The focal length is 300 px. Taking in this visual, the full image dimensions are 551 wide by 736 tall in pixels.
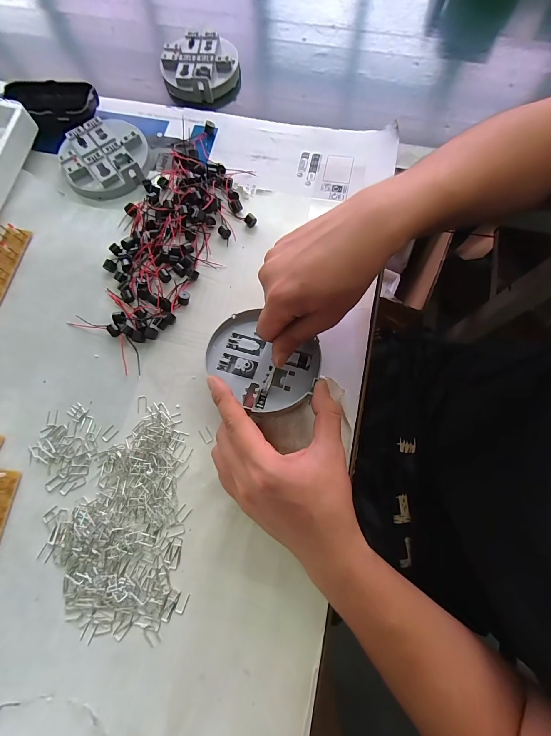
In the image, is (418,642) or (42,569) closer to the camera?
(418,642)

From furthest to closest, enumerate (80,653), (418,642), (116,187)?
(116,187)
(80,653)
(418,642)

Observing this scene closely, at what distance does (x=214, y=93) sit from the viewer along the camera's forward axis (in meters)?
0.397

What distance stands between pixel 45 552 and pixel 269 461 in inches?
8.82

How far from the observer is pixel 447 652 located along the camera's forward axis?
230mm

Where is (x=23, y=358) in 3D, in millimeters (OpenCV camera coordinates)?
(-260, -10, 312)

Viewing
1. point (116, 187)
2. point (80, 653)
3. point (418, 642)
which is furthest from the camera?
point (116, 187)

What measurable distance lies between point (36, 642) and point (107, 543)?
0.291 ft

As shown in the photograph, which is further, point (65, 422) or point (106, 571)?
point (65, 422)

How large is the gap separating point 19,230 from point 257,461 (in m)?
0.368

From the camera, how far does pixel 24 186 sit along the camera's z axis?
35.5cm

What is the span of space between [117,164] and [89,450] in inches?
12.51

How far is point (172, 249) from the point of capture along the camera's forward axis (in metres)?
0.327

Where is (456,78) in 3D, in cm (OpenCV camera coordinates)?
(39.3, -62.8, 65.9)

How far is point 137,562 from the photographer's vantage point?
260 mm

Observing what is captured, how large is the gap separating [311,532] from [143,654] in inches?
6.84

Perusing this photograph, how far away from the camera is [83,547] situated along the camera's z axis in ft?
0.858

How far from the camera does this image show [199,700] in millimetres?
234

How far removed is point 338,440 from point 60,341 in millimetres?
297

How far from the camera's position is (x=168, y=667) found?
0.240m

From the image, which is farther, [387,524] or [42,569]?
[387,524]

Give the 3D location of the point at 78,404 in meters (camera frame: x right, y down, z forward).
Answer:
(-0.193, 0.036, 0.297)

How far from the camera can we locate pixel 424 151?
0.367m
